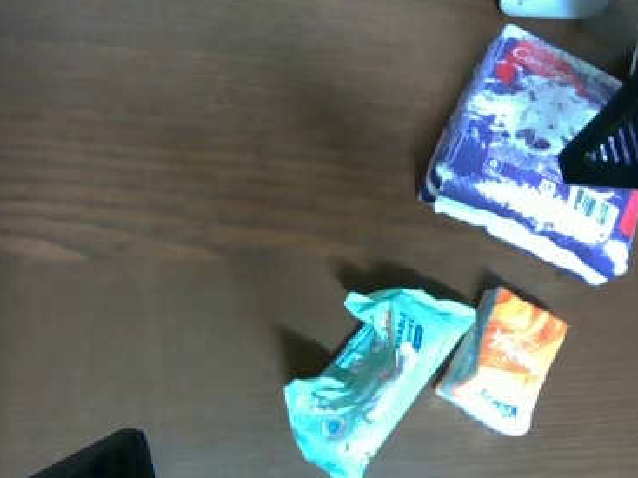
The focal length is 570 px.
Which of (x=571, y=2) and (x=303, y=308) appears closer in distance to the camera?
(x=303, y=308)

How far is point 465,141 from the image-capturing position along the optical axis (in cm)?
32.4

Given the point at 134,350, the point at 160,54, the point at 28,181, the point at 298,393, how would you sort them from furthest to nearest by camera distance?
the point at 160,54 → the point at 28,181 → the point at 134,350 → the point at 298,393

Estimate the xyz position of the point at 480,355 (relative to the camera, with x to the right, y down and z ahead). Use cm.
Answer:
(9.1, 6.6, 30.6)

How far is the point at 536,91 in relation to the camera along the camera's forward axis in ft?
1.079

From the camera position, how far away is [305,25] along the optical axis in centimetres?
40.5

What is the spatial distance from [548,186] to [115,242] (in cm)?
25.3

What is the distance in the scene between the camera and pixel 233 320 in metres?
0.341

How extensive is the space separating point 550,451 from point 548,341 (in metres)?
0.070

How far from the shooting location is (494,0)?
0.422 metres

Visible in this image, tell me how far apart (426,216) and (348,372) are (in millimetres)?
117

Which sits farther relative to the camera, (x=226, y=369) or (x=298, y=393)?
(x=226, y=369)

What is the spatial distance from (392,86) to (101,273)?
21.9 centimetres

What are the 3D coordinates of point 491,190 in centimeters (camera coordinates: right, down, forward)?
(9.9, -2.8, 31.5)

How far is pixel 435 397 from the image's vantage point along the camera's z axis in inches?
13.01

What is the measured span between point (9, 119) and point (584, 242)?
0.348 metres

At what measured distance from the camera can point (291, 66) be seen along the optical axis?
1.293ft

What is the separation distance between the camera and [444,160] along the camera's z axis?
0.323 m

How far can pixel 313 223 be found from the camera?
1.184ft

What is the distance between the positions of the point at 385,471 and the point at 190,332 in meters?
0.137

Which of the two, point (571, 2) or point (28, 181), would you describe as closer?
point (28, 181)

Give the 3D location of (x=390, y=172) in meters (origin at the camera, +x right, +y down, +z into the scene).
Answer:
(0.048, -0.043, 0.374)

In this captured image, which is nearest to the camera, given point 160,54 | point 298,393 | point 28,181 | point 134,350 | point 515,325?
point 298,393
